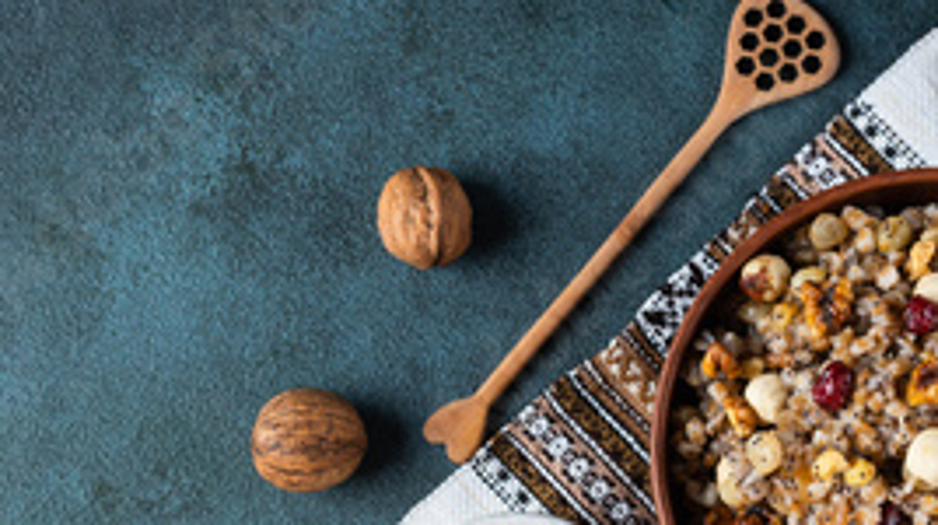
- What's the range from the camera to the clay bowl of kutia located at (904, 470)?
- Its depth is about 22 inches.
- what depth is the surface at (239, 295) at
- The camera is 27 inches from the surface at (239, 295).
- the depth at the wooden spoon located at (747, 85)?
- Its depth is about 26 inches.
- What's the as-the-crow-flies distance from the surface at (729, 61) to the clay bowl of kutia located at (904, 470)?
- Straight line: 7 inches.
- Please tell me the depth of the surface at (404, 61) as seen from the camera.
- About 27 inches from the camera.
